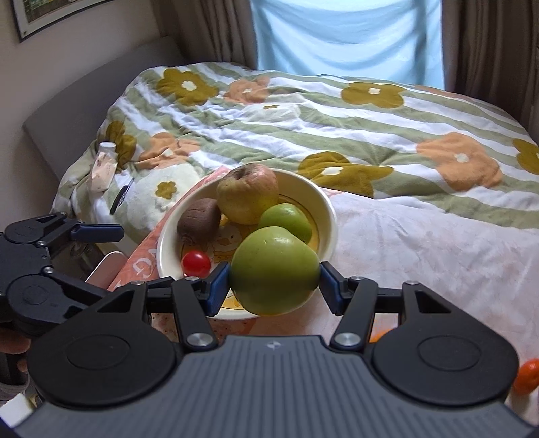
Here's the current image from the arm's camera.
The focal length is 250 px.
From the image, the width of the green fruit at x=274, y=277 is estimated at 5 cm.
From where the picture was taken, the green fruit at x=274, y=277 is about 12 cm away.
The depth at the small red tomato at x=195, y=262 is 25 cm.
